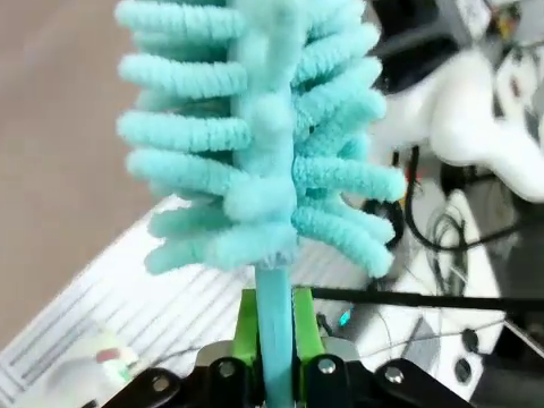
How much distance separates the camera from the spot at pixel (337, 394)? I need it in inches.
3.8
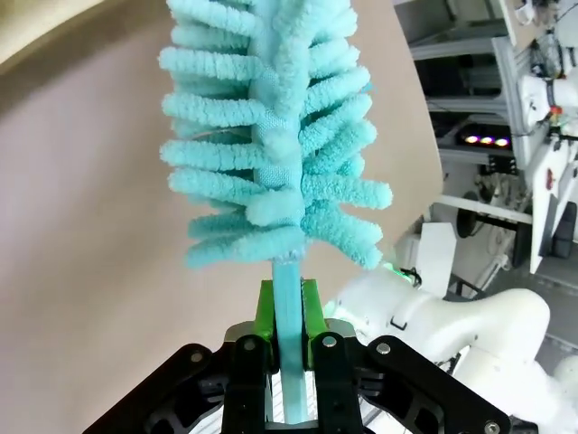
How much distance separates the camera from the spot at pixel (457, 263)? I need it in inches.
93.1
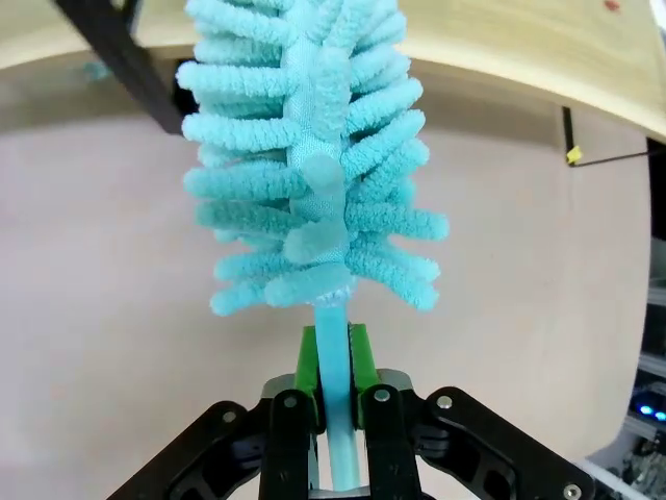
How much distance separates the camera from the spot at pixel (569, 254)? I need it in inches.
14.6
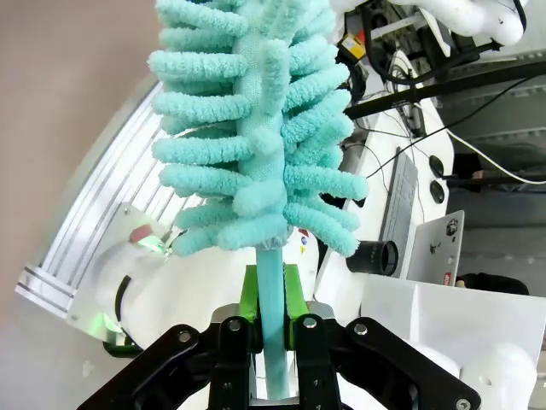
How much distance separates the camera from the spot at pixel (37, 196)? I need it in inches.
11.9
